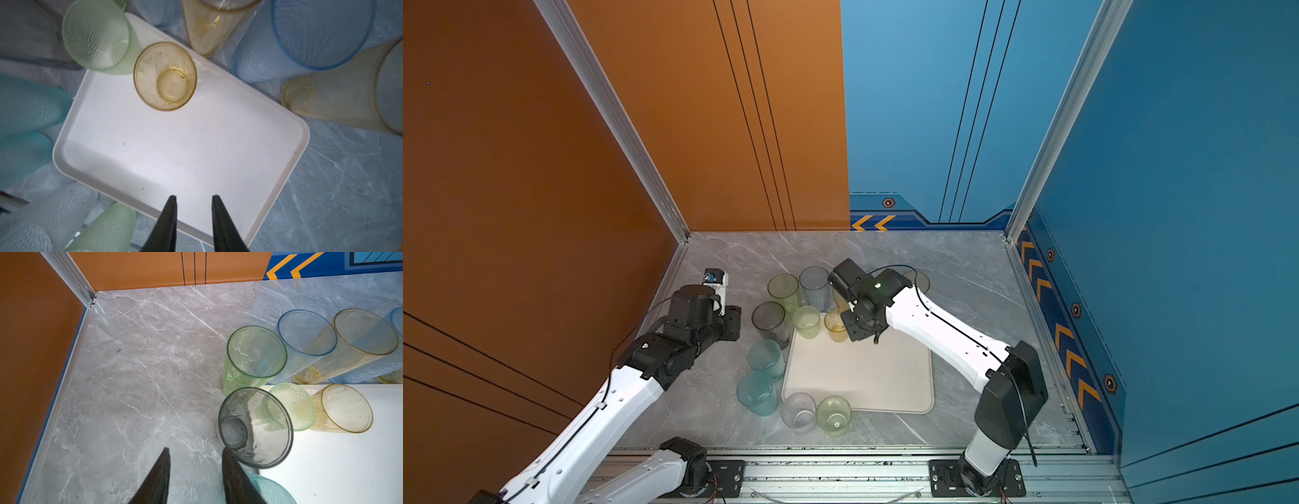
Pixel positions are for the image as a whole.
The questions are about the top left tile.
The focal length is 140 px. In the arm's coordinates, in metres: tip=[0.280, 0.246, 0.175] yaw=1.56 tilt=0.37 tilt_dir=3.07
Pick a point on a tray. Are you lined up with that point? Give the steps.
Tray: pixel (196, 152)
Where the gripper would land: (193, 143)
Offset right in the picture ≈ 0.006 m
Offset up in the picture ≈ -0.017 m
Picture right, in the arm's axes = (cos(yaw), sin(yaw)) = (cos(1.56), sin(1.56)) = (0.011, 1.000)
Picture up, in the arm's axes = (-sin(yaw), cos(yaw)) = (-1.000, 0.011)
Move = offset right × picture right + offset up × picture up = 0.006 × (0.011, 1.000) + (-0.017) × (-1.000, 0.011) = (0.017, 0.006) m
Goal = tip + move = (0.280, 0.246) + (0.017, 0.006) = (0.297, 0.252) m
Length of the move = √(0.017² + 0.006²) = 0.018 m
Lined up (within 0.02 m)? 0.018 < 0.02, so yes
